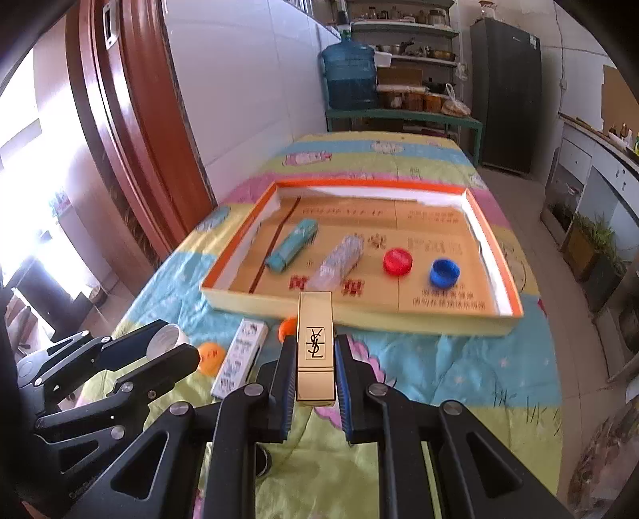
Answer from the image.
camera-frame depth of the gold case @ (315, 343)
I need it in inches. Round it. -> 4
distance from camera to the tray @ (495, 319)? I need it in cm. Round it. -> 16
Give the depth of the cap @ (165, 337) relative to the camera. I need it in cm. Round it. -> 13
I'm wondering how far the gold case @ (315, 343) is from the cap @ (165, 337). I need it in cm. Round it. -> 10
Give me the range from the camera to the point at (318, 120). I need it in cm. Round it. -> 94
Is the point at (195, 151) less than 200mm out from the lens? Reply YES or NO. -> NO.
